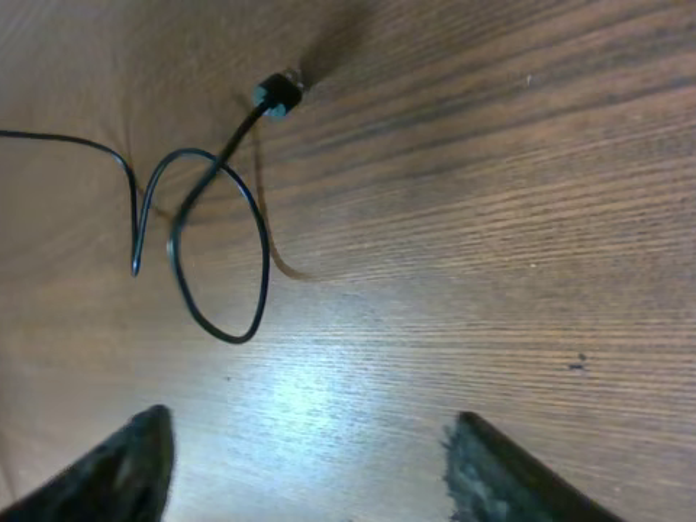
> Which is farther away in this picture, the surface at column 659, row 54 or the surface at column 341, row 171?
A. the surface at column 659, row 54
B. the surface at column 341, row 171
B
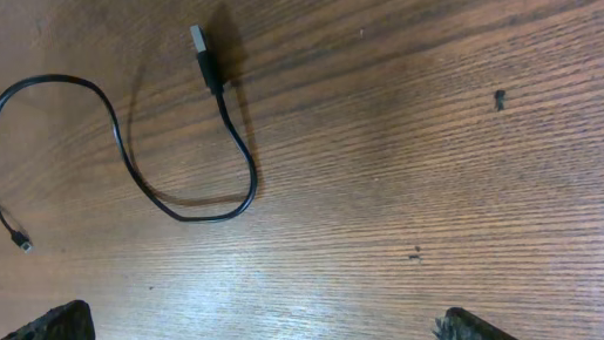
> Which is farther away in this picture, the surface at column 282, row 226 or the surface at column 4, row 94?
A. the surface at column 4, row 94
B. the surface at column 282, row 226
A
